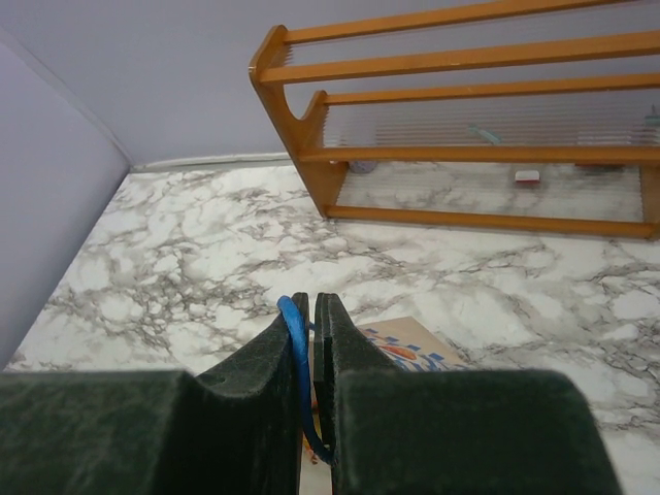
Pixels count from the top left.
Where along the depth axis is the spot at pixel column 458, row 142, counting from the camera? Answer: 21.6 inches
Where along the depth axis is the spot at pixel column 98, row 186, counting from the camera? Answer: 38.1 inches
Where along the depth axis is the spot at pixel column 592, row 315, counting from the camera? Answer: 20.0 inches
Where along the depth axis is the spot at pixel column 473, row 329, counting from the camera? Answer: 21.4 inches
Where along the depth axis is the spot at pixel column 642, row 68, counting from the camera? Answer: 19.9 inches
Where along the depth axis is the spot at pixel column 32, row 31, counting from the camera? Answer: 30.1 inches
